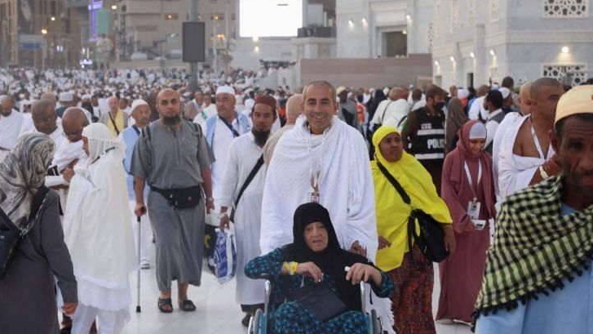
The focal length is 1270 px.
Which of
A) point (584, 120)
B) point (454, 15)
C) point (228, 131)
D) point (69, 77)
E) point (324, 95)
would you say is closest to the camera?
point (584, 120)

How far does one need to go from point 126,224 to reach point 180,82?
4216cm

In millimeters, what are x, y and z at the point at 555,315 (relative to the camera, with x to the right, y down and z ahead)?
(632, 364, 3135)

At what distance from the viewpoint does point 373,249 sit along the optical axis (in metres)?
6.25

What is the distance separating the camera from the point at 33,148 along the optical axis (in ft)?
19.8

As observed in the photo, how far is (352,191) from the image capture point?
630 cm

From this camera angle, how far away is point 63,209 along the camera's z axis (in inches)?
360

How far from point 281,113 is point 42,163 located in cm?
1115

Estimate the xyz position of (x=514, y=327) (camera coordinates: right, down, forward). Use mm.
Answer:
(534, 392, 3137)

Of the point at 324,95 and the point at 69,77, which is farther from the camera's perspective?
the point at 69,77

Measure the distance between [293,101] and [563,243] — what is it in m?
5.65

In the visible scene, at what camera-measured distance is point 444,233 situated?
23.3ft

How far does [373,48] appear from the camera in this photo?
57.8 meters

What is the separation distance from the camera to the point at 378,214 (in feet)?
23.4

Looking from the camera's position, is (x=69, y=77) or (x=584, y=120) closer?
(x=584, y=120)

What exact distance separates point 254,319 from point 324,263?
0.50 m

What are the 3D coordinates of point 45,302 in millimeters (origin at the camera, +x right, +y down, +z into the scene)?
(-1202, 648, 6033)

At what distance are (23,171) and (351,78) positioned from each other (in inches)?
1862

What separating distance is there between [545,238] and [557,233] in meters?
0.03

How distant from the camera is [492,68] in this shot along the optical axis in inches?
1352

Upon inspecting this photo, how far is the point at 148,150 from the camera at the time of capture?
922cm

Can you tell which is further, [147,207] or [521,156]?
[147,207]

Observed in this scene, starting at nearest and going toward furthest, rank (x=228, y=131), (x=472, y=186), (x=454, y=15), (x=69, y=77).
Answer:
(x=472, y=186)
(x=228, y=131)
(x=454, y=15)
(x=69, y=77)
